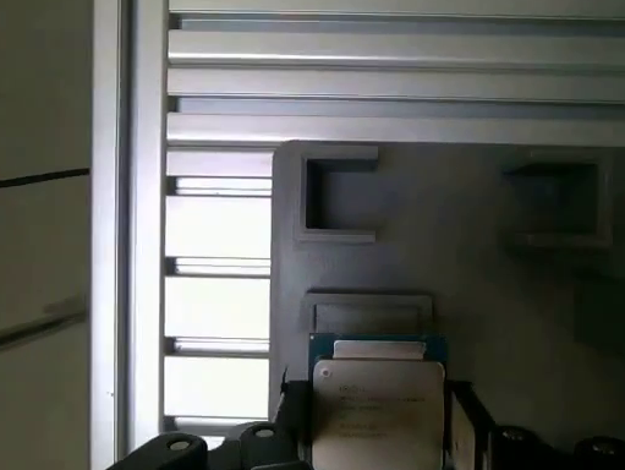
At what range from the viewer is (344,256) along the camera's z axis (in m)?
0.227

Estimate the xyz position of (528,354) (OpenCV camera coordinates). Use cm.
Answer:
(10.3, 5.7, 22.2)

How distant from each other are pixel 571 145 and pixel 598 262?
0.058m

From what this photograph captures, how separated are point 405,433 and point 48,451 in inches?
48.61

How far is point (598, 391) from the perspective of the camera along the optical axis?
0.220 m

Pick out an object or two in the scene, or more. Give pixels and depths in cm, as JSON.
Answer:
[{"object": "small silvery square cpu", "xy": [378, 421], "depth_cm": 15.1}]

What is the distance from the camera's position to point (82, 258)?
109.9cm

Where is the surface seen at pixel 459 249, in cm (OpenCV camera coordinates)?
(6.9, 0.7, 22.4)

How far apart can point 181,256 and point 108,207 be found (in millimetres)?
43

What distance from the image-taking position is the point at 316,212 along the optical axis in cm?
22.1

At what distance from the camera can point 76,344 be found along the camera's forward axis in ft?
3.621

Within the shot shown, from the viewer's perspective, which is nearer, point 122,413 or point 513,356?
point 513,356

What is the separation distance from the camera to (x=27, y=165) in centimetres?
110.5

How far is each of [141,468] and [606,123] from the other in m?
0.240

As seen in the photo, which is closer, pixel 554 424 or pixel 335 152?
pixel 335 152

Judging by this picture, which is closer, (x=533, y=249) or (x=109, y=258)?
(x=533, y=249)

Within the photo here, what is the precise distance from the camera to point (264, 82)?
0.238 meters

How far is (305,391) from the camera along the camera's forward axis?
5.95 inches
